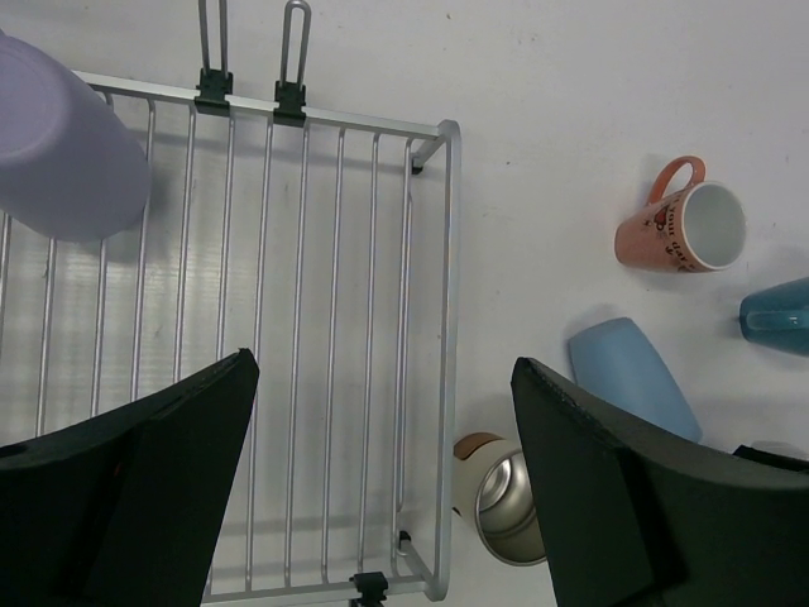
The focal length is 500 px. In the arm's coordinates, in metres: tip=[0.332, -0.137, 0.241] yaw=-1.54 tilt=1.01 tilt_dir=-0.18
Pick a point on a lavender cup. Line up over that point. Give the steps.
Lavender cup: pixel (63, 144)
Spot straight below the gripper: (298, 356)
Gap right in the picture ≈ -0.113 m
Gap up in the picture ≈ 0.088 m
Picture right, in the arm's axes = (cos(yaw), sin(yaw)) = (cos(-1.54), sin(-1.54)) = (0.031, -1.000)
Picture up, in the arm's axes = (-sin(yaw), cos(yaw)) = (1.000, 0.031)
Move = gap right · picture right + gap up · picture up = -0.113 · (0.031, -1.000) + 0.088 · (1.000, 0.031) = (0.084, 0.116) m
New position = tip + move = (0.332, -0.137) + (0.084, 0.116) = (0.416, -0.021) m
Length of the move = √(0.084² + 0.116²) = 0.143 m
Lined up to begin with (within 0.02 m)? 0.143 ≥ 0.02, so no
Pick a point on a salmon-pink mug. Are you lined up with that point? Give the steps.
Salmon-pink mug: pixel (681, 228)
Spot straight below the gripper: (298, 356)
Gap right in the picture ≈ 0.266 m
Gap up in the picture ≈ 0.098 m
Picture right, in the arm's axes = (cos(yaw), sin(yaw)) = (cos(-1.54), sin(-1.54)) = (0.031, -1.000)
Picture up, in the arm's axes = (-sin(yaw), cos(yaw)) = (1.000, 0.031)
Move = gap right · picture right + gap up · picture up = 0.266 · (0.031, -1.000) + 0.098 · (1.000, 0.031) = (0.106, -0.263) m
New position = tip + move = (0.332, -0.137) + (0.106, -0.263) = (0.438, -0.400) m
Length of the move = √(0.106² + (-0.263)²) = 0.284 m
Lined up (within 0.02 m)? 0.284 ≥ 0.02, so no
